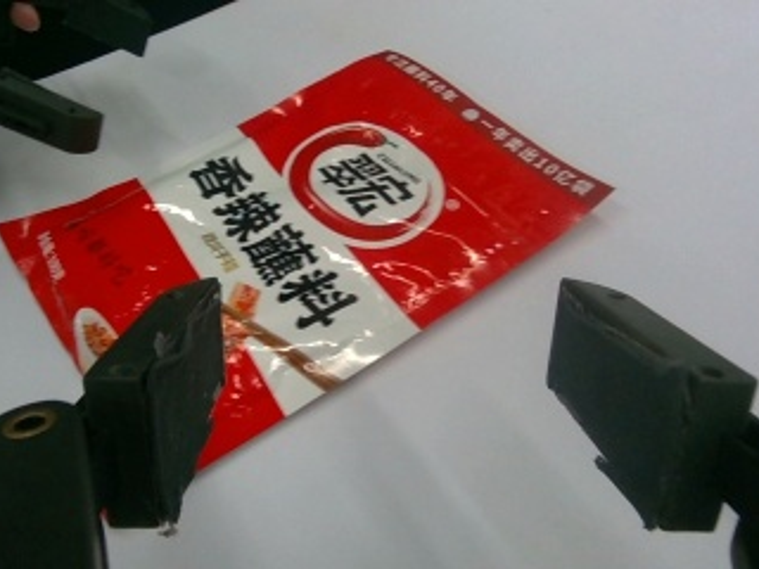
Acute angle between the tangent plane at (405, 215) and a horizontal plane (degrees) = 6
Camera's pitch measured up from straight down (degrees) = 34
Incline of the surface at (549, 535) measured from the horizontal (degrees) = 0
